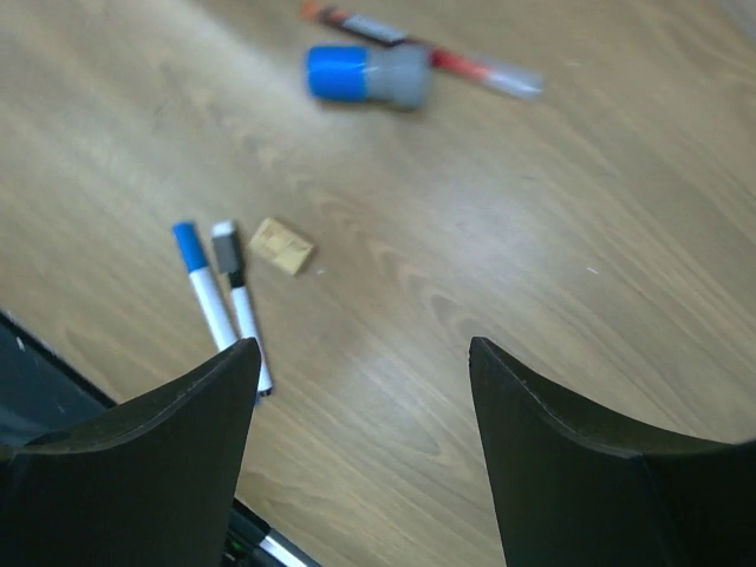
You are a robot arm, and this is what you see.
**Question:** In the camera's view, shifting the gripper which way, left or right, would narrow the sideways gap to the dark-capped marker at 239,301?
**Answer:** Left

**Question:** If the dark-capped marker at 239,301 slid into the thin red marker at 455,60, which way would the thin red marker at 455,60 get knocked from the camera's view, right or left?
**Answer:** Right

**Question:** If the robot clears objects from right to left in the image, which does it pick first, the thin red marker at 455,60 or the tan block at 281,247?
**Answer:** The thin red marker

**Question:** In an upside-down mirrored copy of this picture, flipped only top to bottom, which half holds the blue-capped marker at 203,289: right or left?
**Answer:** Left

**Question:** If I crop the image to keep only what lies left of the gripper, will the tan block at 281,247 still be in the crop?
**Answer:** Yes

